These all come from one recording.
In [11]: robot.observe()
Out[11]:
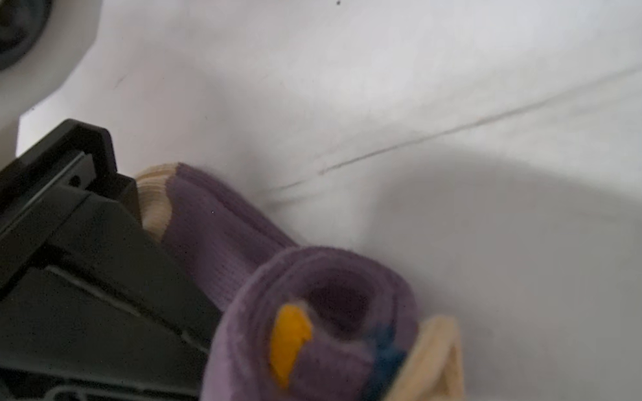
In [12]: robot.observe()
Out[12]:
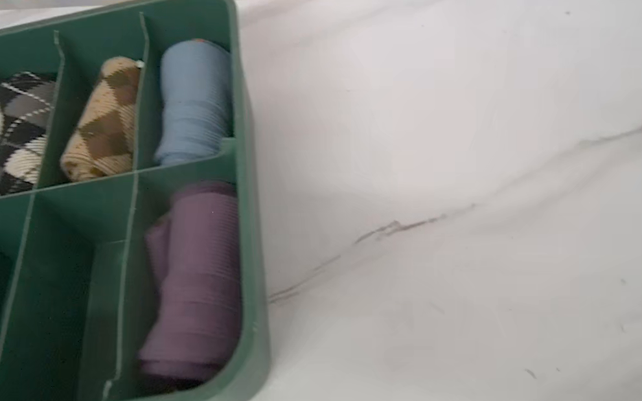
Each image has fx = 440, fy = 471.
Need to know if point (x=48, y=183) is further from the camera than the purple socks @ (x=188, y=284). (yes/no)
yes

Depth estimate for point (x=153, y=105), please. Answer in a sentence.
From the viewpoint of this photo, point (x=153, y=105) is 10.5 inches away.

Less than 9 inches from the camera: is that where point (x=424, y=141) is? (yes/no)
no

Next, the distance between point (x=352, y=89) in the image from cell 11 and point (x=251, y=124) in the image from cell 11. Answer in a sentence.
A string stretched from point (x=352, y=89) in the image from cell 11 to point (x=251, y=124) in the image from cell 11 would measure 1.6 inches.

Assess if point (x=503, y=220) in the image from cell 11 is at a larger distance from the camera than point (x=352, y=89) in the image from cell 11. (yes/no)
no

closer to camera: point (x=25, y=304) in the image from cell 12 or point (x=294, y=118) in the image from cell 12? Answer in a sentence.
In the depth comparison of point (x=25, y=304) in the image from cell 12 and point (x=294, y=118) in the image from cell 12, the closer one is point (x=25, y=304) in the image from cell 12.

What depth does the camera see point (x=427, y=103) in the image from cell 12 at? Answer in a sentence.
Point (x=427, y=103) in the image from cell 12 has a depth from the camera of 12.7 inches.

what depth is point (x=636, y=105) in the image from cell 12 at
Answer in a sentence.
Point (x=636, y=105) in the image from cell 12 has a depth from the camera of 12.0 inches.

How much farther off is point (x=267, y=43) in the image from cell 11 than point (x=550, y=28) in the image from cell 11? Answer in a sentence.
The camera's distance to point (x=267, y=43) in the image from cell 11 is greater than its distance to point (x=550, y=28) in the image from cell 11 by 1.9 inches.

